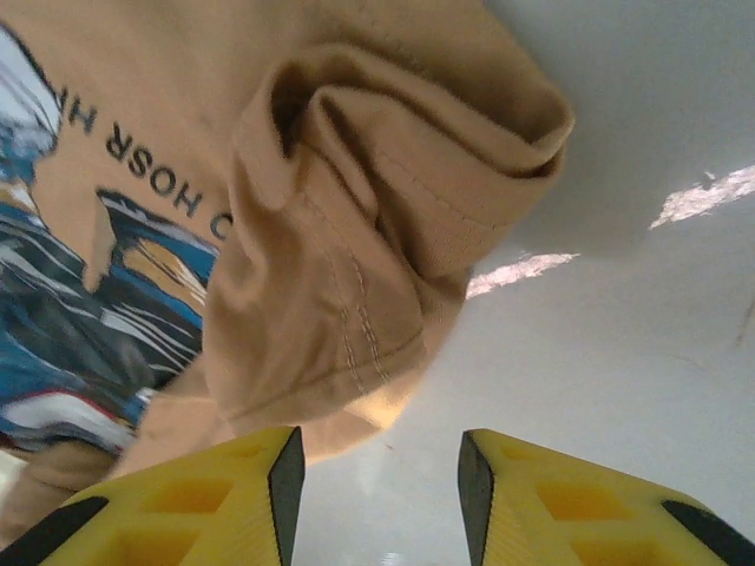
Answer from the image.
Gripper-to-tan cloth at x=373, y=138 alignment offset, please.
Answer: 0 cm left / 6 cm up.
